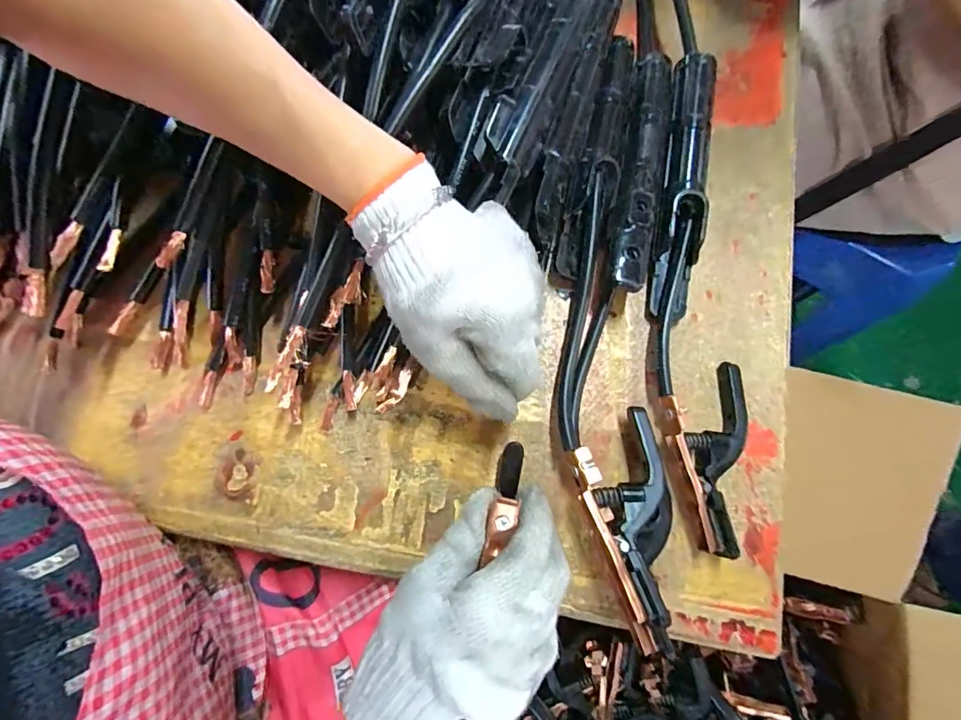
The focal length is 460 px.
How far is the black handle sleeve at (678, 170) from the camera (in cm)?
33.1
